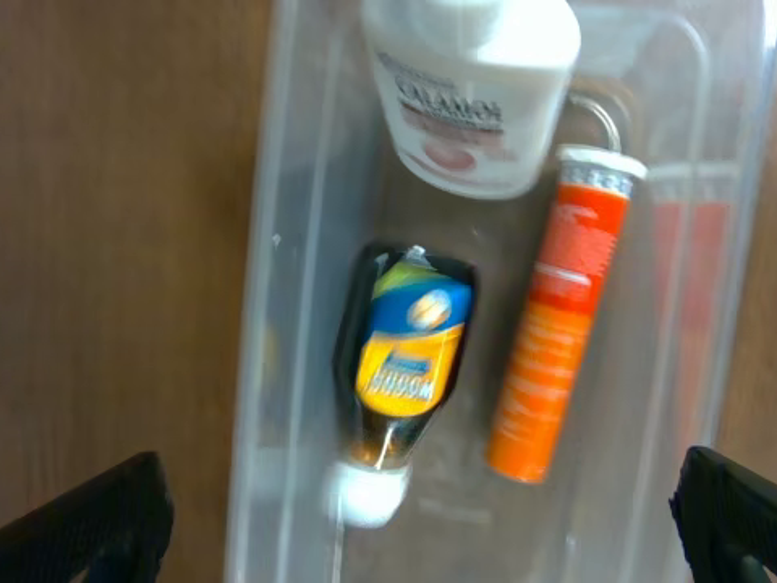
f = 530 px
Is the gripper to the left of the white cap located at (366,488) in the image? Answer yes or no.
no
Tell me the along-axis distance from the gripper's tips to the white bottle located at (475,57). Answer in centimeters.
approximately 8.3 cm
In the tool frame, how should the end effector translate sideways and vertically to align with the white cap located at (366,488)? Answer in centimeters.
left: 2.7 cm, then down: 11.1 cm
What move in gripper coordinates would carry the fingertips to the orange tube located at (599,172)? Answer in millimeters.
right: 66 mm, then up: 25 mm, then forward: 130 mm
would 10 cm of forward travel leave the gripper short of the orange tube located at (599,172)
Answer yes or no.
yes
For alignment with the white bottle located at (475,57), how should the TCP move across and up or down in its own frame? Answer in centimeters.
right: 1.3 cm, then up: 6.7 cm
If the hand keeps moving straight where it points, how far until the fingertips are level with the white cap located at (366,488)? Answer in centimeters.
approximately 10.3 cm
